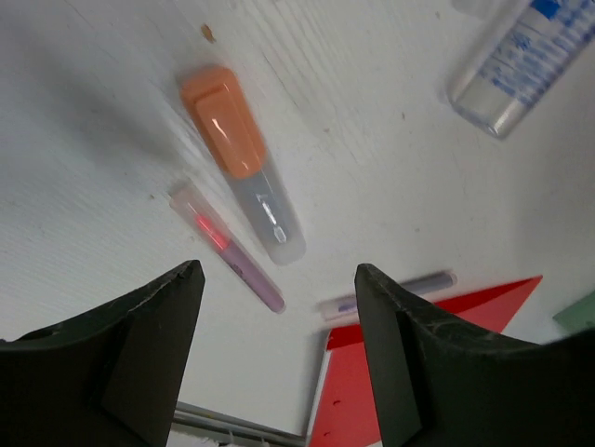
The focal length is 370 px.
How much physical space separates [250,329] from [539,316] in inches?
14.81

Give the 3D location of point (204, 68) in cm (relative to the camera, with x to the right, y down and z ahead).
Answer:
(-3.5, -6.3, 14.6)

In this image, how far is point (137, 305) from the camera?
0.09 m

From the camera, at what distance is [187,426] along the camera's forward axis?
36.4cm

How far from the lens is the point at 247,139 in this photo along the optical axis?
0.16 metres

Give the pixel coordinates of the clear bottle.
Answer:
(518, 50)

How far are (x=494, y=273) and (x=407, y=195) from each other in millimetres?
166

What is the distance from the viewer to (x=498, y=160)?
235 millimetres

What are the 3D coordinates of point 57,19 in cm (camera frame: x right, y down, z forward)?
(-7.9, -7.0, 12.2)

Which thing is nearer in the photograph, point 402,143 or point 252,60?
point 252,60

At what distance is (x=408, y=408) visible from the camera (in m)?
0.08

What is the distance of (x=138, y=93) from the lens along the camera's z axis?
0.474 feet

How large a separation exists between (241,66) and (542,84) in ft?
0.46

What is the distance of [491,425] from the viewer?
0.171 ft

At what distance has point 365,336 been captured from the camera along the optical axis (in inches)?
4.93

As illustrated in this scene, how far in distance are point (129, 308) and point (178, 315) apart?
26mm

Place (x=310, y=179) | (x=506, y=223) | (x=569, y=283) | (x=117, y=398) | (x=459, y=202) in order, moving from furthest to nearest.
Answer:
(x=569, y=283) > (x=506, y=223) > (x=459, y=202) > (x=310, y=179) > (x=117, y=398)

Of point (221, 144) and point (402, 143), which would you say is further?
point (402, 143)
